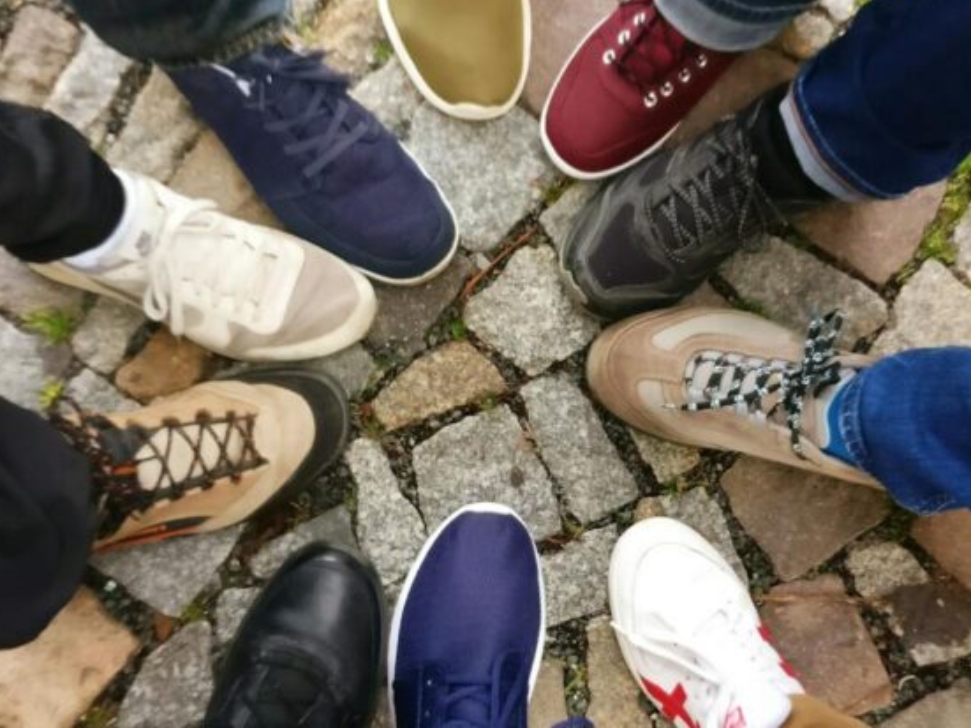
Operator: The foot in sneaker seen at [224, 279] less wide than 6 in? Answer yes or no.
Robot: Yes
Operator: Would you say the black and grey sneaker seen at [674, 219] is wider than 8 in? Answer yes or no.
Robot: No
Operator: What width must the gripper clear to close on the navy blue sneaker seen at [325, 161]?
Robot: 4.2 in
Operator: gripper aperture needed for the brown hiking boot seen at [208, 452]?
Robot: 4.1 in
